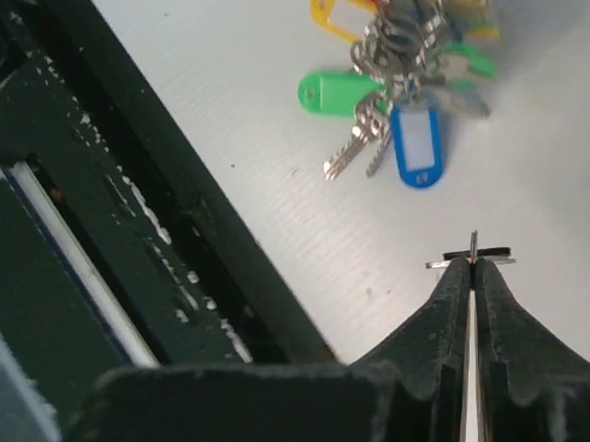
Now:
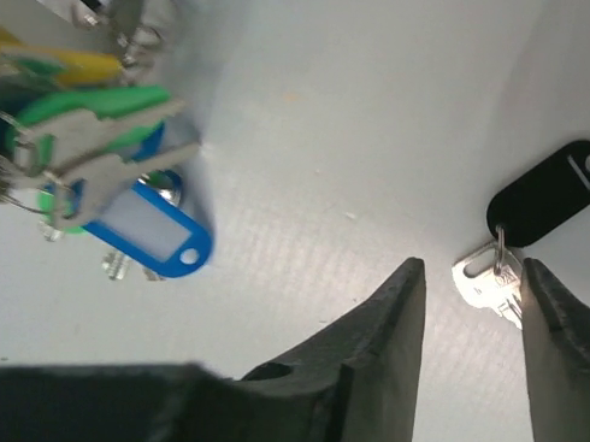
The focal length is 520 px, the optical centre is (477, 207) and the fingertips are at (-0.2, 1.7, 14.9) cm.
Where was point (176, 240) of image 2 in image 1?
[424, 162]
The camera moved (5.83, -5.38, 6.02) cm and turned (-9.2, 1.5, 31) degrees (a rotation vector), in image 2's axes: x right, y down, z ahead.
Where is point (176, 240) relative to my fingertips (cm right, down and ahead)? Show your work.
In image 1: (424, 162)
Lens distortion: small
Without the rotation = (424, 162) rotated by (9.2, -1.5, -31) degrees = (371, 119)
Shift in x = 371 − 176 = 195 px
Pixels from centre = 371 − 477 = -106 px
Depth = (focal length × move right − pixels from centre × move ahead) / shift = (520 × 5.83 − (-106) × 6.02) / 195 = (3031.6 − (-638.12)) / 195 = 3669.72 / 195 = 18.8 cm
Right of the camera = (x − centre x) × depth / focal length = (176 − 477) × 18.8 / 520 = -10.9 cm
Down from the camera = (y − centre y) × depth / focal length = (240 − 207) × 18.8 / 520 = 1.2 cm
Offset = (right, down, depth) − fingertips = (-10.9, 1.2, 18.8) − (-0.2, 1.7, 14.9) = (-10.7, -0.5, 3.9) cm
Would the fingertips close on that exact spot? no
